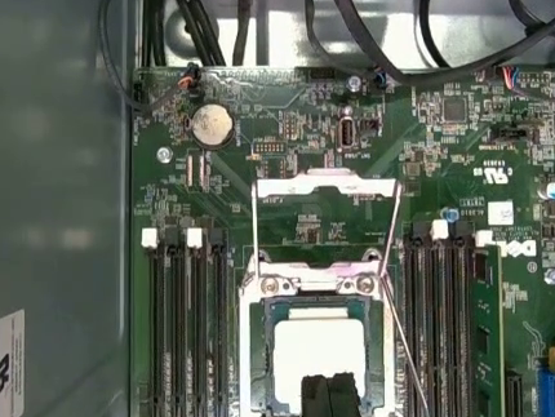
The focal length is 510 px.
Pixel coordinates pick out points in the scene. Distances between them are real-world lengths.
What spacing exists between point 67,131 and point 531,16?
0.223 meters

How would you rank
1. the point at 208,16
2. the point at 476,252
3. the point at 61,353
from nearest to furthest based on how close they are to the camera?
the point at 61,353
the point at 476,252
the point at 208,16

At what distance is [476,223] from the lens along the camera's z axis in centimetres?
26.1

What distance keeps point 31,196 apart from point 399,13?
212mm

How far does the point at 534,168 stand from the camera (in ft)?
0.860

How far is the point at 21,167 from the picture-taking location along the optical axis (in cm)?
15.1

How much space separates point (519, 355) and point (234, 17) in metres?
0.235

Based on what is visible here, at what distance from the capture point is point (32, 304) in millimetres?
159

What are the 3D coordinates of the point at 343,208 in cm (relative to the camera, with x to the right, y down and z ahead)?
(3.4, 0.0, 26.1)

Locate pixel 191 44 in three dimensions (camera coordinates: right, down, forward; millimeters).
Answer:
(-47, -89, 277)

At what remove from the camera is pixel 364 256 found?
0.260 metres

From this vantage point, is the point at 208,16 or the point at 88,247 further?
the point at 208,16

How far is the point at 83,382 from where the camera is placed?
203mm

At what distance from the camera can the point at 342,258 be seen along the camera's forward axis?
0.854ft

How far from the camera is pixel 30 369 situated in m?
0.158

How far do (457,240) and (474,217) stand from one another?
2.2 cm

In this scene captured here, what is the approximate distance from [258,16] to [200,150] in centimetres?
8.3

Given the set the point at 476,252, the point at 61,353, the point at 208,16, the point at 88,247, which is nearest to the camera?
the point at 61,353

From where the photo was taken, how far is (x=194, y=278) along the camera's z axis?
25.7cm

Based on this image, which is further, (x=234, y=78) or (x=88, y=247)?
(x=234, y=78)

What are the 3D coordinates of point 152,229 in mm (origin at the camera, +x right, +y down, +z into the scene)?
(-58, 9, 241)

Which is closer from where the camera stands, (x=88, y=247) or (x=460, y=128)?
(x=88, y=247)

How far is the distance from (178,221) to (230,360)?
2.91 inches
